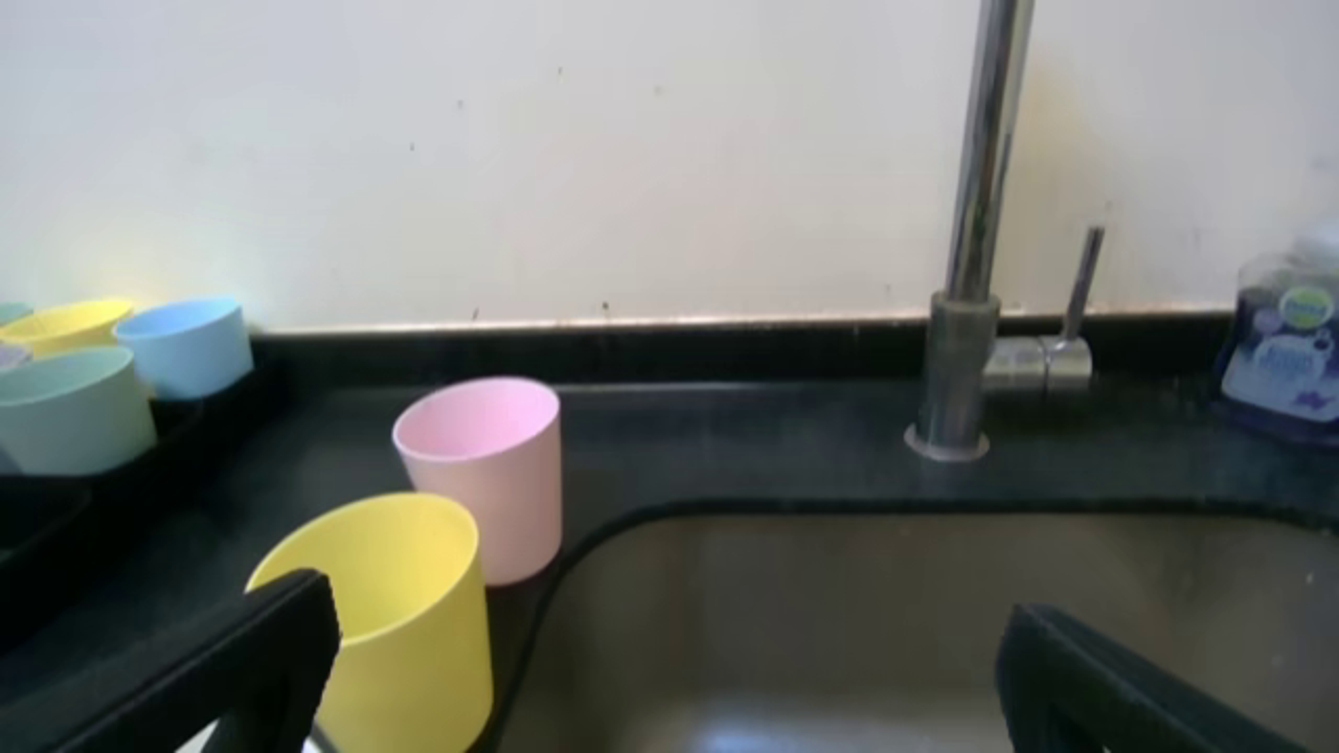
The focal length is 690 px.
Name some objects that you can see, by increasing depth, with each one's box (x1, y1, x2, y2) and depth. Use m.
- yellow cup: [247, 494, 492, 753]; 0.219 m
- black tray: [0, 364, 289, 653]; 0.340 m
- pink cup: [393, 376, 563, 586]; 0.361 m
- light blue cup: [0, 347, 157, 475]; 0.386 m
- metal faucet: [906, 0, 1105, 462]; 0.390 m
- purple soap bottle: [1218, 222, 1339, 446]; 0.416 m
- metal sink: [498, 515, 1339, 753]; 0.427 m
- light blue cup: [113, 297, 253, 400]; 0.460 m
- yellow cup: [0, 299, 134, 358]; 0.492 m

